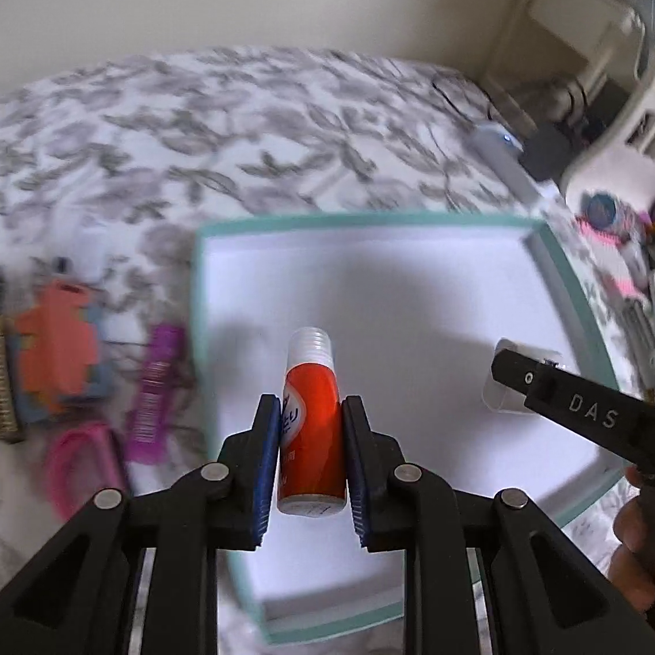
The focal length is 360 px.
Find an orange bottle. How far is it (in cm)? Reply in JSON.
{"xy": [311, 484], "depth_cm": 8.6}
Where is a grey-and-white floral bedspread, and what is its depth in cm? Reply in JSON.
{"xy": [167, 144], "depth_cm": 26.6}
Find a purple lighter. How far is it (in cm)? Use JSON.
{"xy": [148, 417], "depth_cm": 16.5}
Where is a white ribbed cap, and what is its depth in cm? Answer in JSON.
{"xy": [311, 347], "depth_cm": 13.1}
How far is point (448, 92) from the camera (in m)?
0.40
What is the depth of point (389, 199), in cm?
27.4
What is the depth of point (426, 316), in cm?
22.6
